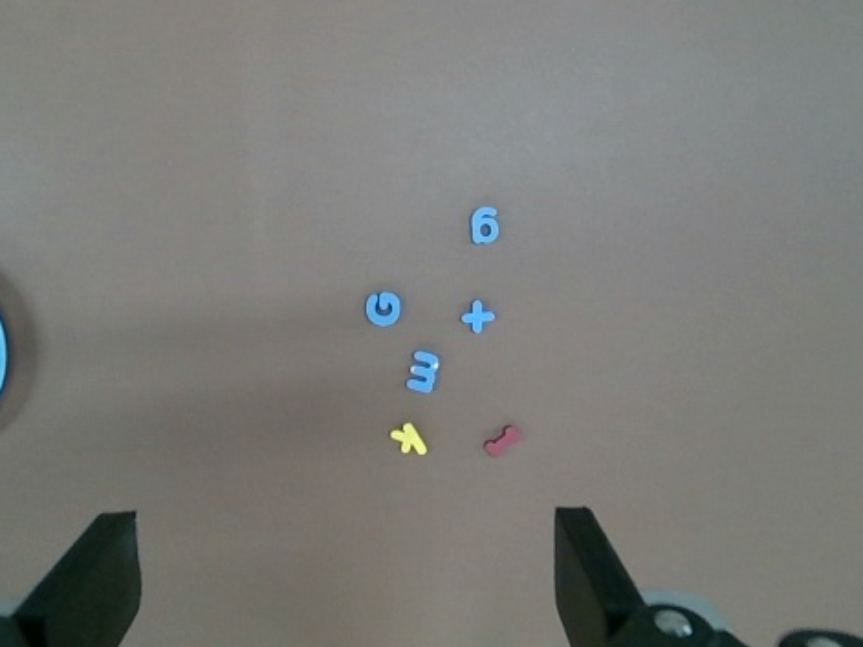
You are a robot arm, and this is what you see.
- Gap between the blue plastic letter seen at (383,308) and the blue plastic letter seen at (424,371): 36 millimeters
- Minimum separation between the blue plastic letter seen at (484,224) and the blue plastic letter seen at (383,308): 86 millimeters
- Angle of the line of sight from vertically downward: 10°
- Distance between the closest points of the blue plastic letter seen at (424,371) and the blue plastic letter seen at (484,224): 109 millimeters
